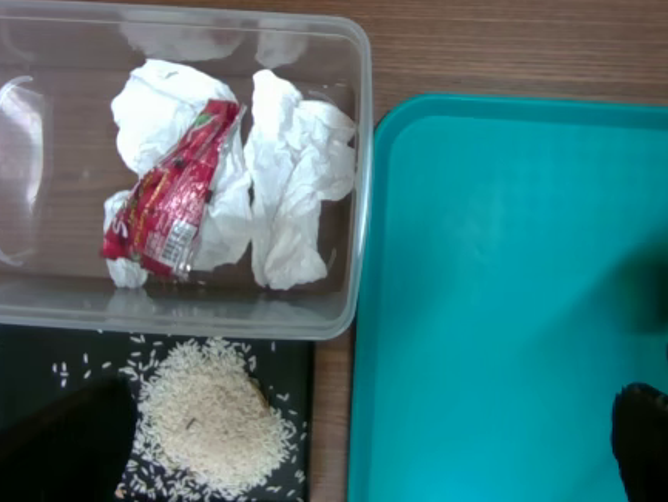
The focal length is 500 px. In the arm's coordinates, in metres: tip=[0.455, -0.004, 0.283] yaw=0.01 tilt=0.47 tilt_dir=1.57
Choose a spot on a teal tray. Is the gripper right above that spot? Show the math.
Teal tray: at (548, 252)
Where the gripper would land: (372, 277)
Gap right in the picture ≈ 0.132 m
Gap up in the picture ≈ 0.021 m
Picture right, in the arm's axes = (cos(yaw), sin(yaw)) = (cos(0.01), sin(0.01)) = (1.000, 0.010)
Picture up, in the arm's axes = (-sin(yaw), cos(yaw)) = (-0.010, 1.000)
Move = gap right × picture right + gap up × picture up = 0.132 × (1.000, 0.010) + 0.021 × (-0.010, 1.000) = (0.132, 0.022) m
New position = tip + move = (0.455, -0.004) + (0.132, 0.022) = (0.587, 0.018) m
Distance to move = √(0.132² + 0.022²) = 0.134 m
Lined up (within 0.02 m)? 0.134 ≥ 0.02, so no
